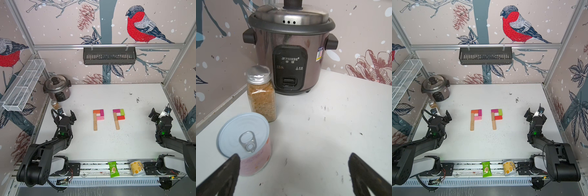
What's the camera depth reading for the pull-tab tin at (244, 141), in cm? Estimated at 15.8 cm.
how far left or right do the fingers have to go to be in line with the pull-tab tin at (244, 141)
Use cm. Close to 7.1 cm to the left.
